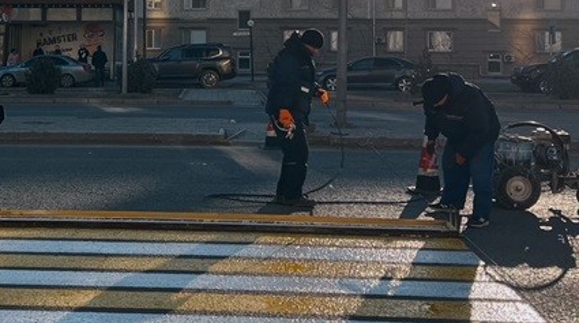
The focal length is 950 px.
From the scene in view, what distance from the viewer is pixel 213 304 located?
6.55 m

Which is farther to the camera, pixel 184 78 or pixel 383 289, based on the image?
pixel 184 78

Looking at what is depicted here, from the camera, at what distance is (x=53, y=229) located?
895 centimetres

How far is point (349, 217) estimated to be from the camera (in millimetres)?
10110

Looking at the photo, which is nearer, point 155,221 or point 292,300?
point 292,300

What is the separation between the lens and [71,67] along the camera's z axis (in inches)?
1402

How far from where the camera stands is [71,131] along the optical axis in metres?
17.4

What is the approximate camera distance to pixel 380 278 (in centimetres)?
749

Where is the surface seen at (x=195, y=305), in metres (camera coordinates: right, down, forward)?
(-0.64, 0.98, 6.49)

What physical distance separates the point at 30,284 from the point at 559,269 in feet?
14.0

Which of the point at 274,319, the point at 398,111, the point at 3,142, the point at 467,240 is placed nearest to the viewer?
the point at 274,319

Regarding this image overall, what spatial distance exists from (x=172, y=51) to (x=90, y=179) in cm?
2533

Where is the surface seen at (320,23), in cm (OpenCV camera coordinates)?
(170, -779, 5489)

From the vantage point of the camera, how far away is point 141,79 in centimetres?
3130

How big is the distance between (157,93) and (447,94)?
74.6ft

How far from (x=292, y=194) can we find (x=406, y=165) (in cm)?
442

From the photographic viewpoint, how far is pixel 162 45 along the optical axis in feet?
180

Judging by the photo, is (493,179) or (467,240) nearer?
(467,240)

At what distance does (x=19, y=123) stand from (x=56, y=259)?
12.6m

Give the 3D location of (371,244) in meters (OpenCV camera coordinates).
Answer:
(0.70, 0.73, 8.69)

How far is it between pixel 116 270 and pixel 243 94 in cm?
2427

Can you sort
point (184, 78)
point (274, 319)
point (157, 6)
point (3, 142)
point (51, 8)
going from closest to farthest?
1. point (274, 319)
2. point (3, 142)
3. point (184, 78)
4. point (51, 8)
5. point (157, 6)

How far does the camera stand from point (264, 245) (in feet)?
27.8
